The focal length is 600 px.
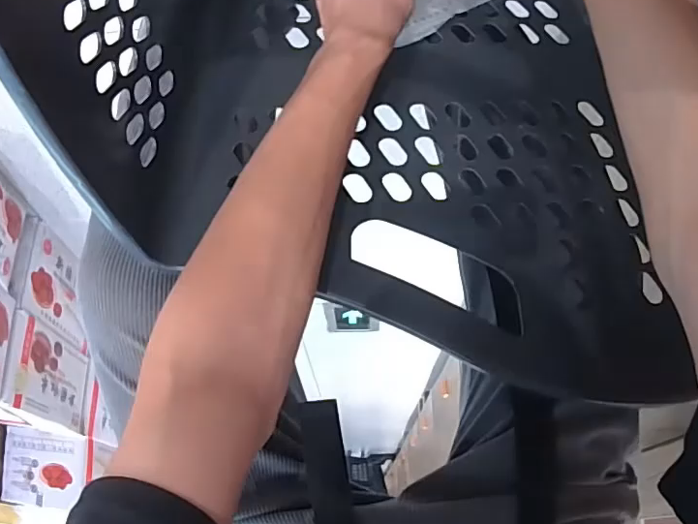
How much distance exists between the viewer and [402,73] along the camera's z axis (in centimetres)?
49.6

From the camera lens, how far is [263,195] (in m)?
0.334

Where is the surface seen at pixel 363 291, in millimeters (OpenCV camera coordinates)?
(10, 21, 425)

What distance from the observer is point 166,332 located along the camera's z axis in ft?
0.972

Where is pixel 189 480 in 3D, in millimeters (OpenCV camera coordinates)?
(-70, 99, 248)

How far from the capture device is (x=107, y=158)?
344 mm

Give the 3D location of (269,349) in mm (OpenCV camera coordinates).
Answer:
(-42, 47, 315)

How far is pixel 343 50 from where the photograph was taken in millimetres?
376

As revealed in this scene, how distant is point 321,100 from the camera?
1.179 ft

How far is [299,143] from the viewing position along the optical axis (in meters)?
0.347

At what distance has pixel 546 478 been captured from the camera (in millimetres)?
425

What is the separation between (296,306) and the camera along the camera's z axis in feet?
1.100
